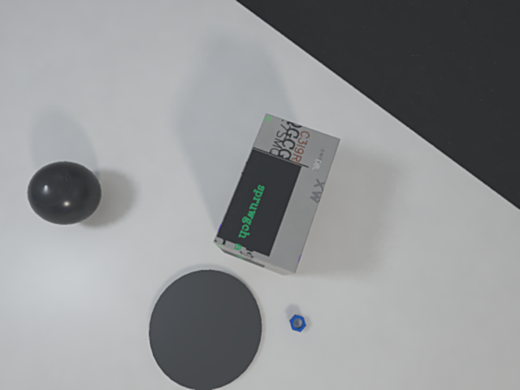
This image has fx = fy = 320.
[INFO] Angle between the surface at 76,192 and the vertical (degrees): 42
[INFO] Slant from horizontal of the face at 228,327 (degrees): 0
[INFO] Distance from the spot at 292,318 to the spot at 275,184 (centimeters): 13
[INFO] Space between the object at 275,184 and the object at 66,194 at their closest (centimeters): 12
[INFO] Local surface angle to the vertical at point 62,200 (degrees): 54
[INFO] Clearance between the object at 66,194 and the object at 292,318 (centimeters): 20
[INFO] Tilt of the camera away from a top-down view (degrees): 15
